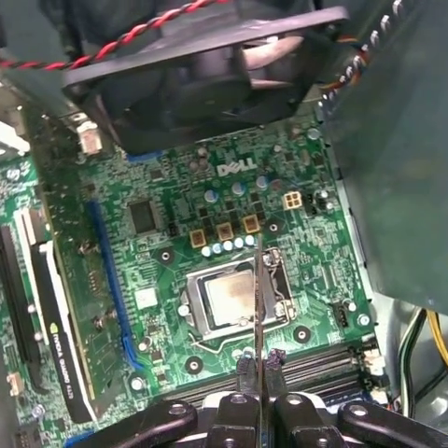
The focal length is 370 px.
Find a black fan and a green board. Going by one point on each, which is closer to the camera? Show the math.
Black fan: pixel (233, 65), depth: about 14.2 cm
Green board: pixel (284, 156), depth: about 25.5 cm
Compare the depths: 14.2 < 25.5
Closer: black fan
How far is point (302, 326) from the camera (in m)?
0.251
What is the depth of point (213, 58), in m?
0.137
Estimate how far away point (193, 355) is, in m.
0.247
